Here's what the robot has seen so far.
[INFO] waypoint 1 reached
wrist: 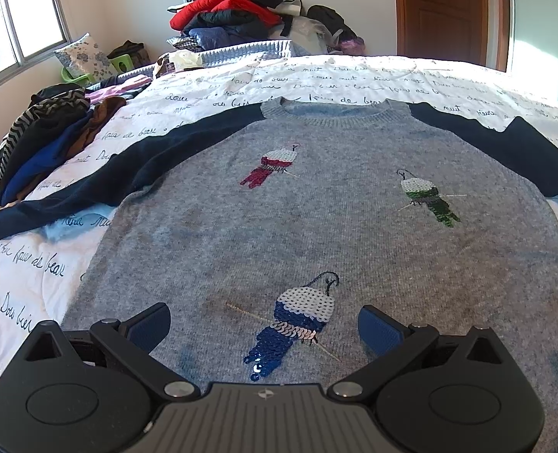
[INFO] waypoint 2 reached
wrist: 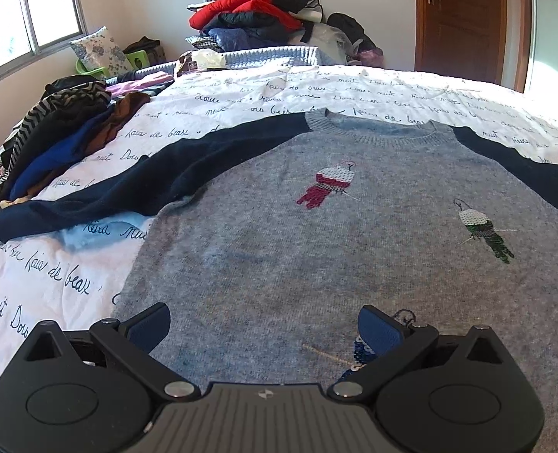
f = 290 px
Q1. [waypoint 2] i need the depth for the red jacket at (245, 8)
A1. That's 135.5cm.

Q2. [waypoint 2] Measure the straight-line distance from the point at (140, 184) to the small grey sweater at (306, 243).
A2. It's about 17.3cm.

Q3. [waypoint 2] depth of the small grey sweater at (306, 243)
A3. Around 21.3cm.

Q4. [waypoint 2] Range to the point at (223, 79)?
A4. It's 62.9cm away.

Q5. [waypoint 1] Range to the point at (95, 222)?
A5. The camera is 26.2cm from the point at (95, 222).

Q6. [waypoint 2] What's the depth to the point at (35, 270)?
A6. 21.3cm.

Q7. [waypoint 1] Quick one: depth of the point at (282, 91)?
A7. Depth: 44.1cm.

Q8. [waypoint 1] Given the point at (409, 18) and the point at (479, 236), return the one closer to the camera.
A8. The point at (479, 236) is in front.

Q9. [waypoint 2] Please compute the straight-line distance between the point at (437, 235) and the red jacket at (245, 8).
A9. Looks like 178.2cm.

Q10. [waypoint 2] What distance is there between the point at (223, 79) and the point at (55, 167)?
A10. Approximately 44.1cm.

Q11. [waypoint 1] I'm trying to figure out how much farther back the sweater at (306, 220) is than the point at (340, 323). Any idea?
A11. I'd say 6.4cm.

